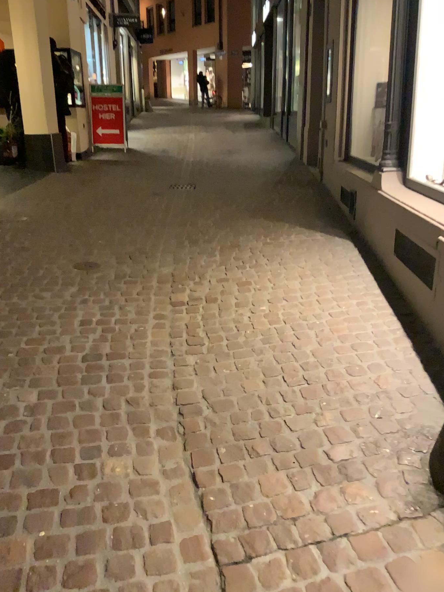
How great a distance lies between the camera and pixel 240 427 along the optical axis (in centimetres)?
211

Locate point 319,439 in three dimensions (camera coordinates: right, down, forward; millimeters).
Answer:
(374, 553, 2014)

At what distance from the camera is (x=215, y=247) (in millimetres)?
4280

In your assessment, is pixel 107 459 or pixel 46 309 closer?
pixel 107 459

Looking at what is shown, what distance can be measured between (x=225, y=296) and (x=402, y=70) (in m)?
1.99

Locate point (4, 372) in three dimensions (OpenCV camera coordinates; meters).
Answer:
(-1.02, 0.36, 2.45)

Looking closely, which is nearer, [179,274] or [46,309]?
[46,309]

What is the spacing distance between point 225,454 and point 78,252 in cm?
264

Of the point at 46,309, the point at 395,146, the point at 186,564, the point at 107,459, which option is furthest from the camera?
the point at 395,146

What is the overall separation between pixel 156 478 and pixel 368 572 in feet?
2.48

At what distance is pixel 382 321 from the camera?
2.89 m

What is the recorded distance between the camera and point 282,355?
8.57 feet

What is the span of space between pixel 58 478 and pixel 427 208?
2.33m

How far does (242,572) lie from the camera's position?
1507 millimetres

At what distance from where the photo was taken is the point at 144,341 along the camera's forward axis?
9.15ft

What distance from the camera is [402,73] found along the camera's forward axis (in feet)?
11.7

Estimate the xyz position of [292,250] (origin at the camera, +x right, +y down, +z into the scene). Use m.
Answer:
(0.56, -0.36, 4.14)

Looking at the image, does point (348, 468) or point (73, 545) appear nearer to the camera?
point (73, 545)

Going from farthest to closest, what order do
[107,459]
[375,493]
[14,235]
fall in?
[14,235] → [107,459] → [375,493]

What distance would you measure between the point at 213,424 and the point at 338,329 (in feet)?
3.40

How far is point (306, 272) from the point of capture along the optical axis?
144 inches

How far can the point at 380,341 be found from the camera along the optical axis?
268 centimetres

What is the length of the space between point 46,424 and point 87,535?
0.61 metres
